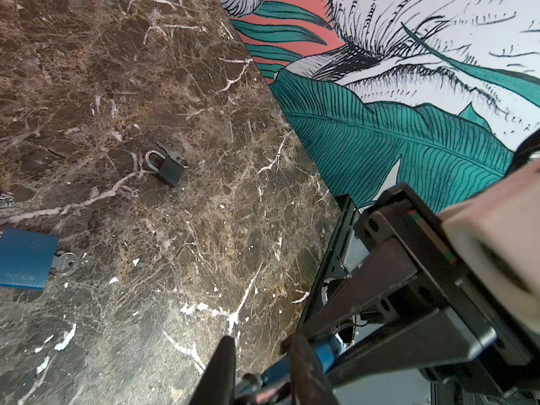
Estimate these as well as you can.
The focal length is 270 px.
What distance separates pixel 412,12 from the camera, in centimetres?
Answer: 50.5 centimetres
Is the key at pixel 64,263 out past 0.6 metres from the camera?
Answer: no
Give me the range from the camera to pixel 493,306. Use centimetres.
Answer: 13.0 centimetres
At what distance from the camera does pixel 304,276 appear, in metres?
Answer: 0.510 metres
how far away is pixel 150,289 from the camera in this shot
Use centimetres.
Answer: 29.8 centimetres
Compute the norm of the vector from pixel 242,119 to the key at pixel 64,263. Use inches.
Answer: 14.2 inches
